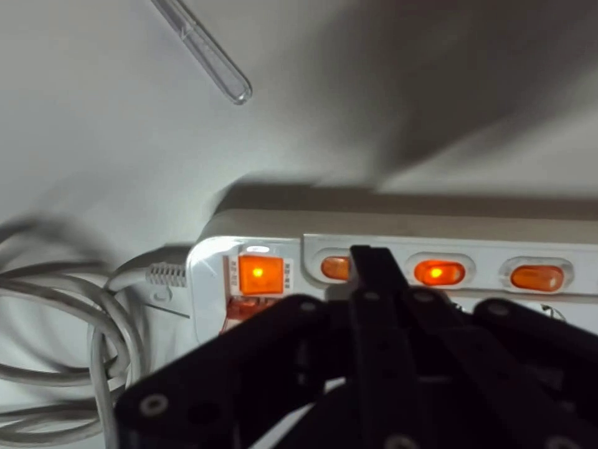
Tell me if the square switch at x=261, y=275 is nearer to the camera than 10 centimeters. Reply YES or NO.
NO
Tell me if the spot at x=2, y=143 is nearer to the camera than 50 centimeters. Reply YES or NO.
YES
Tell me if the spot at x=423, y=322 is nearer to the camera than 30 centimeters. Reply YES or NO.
YES
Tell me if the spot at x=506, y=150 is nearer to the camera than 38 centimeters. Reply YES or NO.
YES
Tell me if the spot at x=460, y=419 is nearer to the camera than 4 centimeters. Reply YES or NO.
NO
